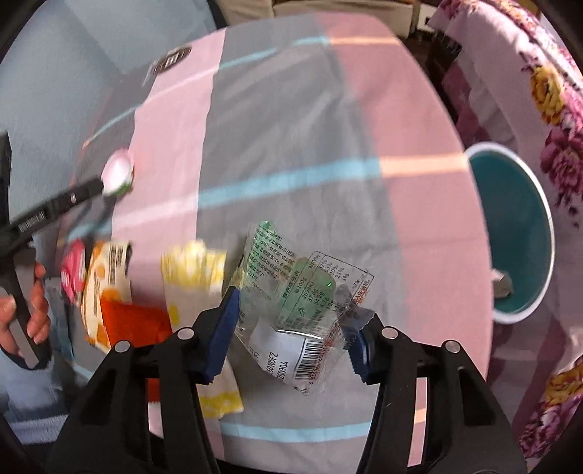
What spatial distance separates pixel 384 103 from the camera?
17.5 centimetres

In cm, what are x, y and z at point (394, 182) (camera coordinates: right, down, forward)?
(8.4, -4.1, 15.8)

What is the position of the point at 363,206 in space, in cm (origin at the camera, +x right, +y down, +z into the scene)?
(5.5, -2.1, 15.8)

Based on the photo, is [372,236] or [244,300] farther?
[372,236]

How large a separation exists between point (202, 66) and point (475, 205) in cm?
37.7

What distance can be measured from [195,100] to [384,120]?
0.716ft

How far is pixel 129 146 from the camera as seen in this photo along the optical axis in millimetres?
232

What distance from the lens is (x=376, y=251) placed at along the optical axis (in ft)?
0.492

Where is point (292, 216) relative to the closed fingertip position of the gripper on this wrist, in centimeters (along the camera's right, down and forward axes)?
(0.2, -5.0, 3.7)

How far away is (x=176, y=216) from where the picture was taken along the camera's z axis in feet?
0.617

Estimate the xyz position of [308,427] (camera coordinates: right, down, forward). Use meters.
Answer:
(0.016, 0.150, 0.128)

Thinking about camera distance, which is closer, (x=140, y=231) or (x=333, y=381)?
(x=333, y=381)

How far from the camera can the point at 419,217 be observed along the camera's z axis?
0.149 m

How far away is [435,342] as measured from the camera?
12.7cm

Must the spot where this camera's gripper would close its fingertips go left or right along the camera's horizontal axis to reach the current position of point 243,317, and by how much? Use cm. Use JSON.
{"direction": "left", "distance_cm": 2.5}

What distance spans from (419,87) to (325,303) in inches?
9.69

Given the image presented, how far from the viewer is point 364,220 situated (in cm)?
15.6

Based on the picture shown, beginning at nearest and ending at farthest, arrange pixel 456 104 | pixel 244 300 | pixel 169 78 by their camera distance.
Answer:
pixel 244 300 < pixel 169 78 < pixel 456 104

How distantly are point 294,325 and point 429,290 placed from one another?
0.110 metres

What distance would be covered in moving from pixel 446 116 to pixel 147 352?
0.291m

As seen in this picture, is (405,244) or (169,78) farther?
(169,78)

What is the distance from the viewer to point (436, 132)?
16.1 cm

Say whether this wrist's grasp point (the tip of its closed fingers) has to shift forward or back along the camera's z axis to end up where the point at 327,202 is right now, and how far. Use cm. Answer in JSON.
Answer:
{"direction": "forward", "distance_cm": 3.5}

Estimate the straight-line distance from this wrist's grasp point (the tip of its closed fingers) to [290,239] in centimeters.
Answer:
4.8

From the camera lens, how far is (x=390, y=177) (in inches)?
6.28

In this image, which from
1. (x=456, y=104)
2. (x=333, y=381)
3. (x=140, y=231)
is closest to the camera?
(x=333, y=381)

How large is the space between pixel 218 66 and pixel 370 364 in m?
0.348
